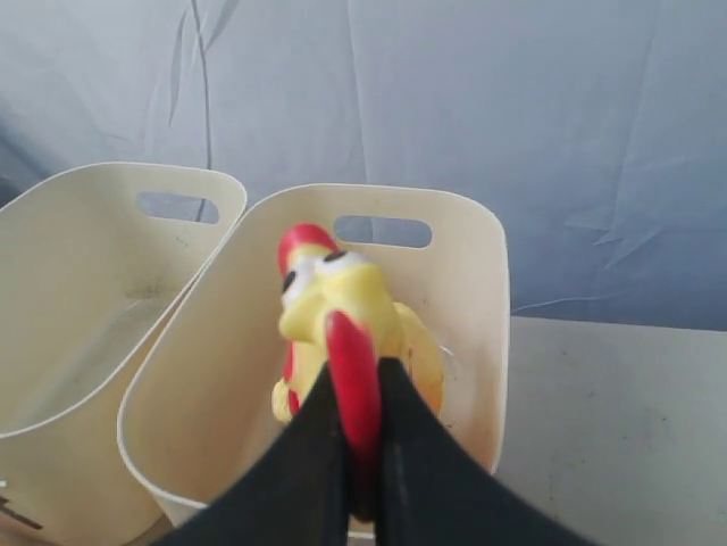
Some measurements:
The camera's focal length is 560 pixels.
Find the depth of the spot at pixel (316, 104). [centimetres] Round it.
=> ~55 centimetres.
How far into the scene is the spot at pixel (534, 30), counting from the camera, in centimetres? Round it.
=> ~47 centimetres.
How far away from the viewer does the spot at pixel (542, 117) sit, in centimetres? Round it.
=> ~52 centimetres.
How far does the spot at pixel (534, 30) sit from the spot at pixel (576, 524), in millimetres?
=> ~372 millimetres.
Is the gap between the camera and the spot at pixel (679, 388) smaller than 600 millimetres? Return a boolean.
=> True
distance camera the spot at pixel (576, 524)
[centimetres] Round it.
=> ~35 centimetres.
